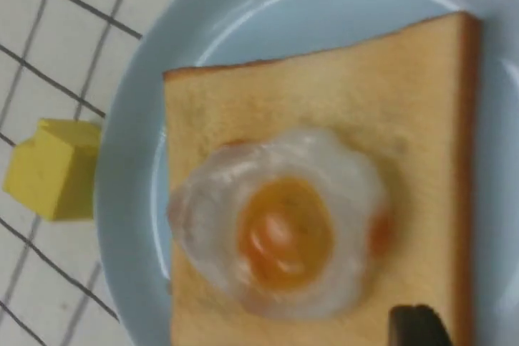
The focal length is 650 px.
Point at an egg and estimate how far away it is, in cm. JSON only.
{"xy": [280, 212], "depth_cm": 22.1}
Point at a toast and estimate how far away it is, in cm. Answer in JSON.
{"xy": [385, 90], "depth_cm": 20.5}
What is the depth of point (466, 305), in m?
0.200
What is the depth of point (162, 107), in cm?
27.2
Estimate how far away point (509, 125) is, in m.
0.199
